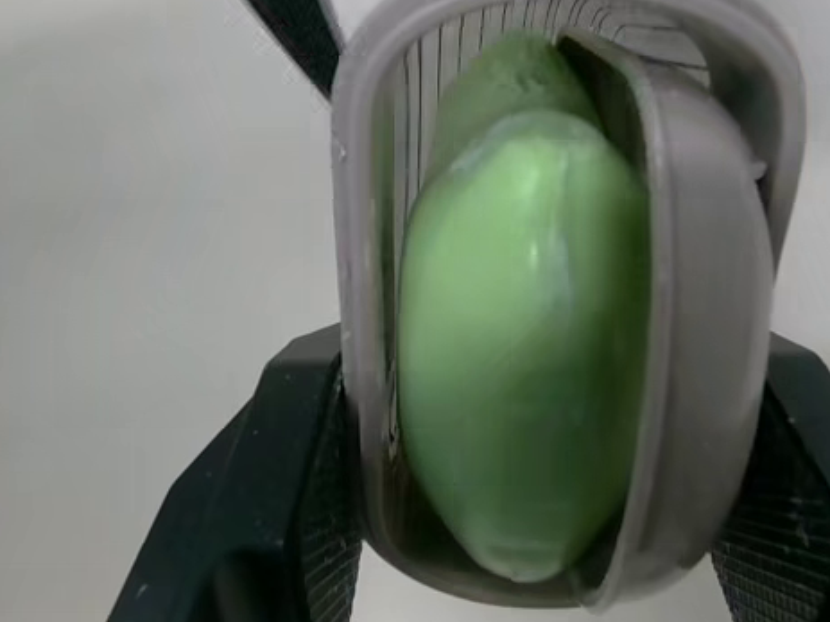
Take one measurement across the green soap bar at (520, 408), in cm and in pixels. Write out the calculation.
True size ≈ 4.4 cm
Opposite edges: (515, 579), (529, 113)
Size in the image = √((529 - 515)² + (579 - 113)²) = 466 px
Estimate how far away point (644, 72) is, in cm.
6.3
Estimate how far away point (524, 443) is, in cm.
6.1
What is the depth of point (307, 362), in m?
0.07
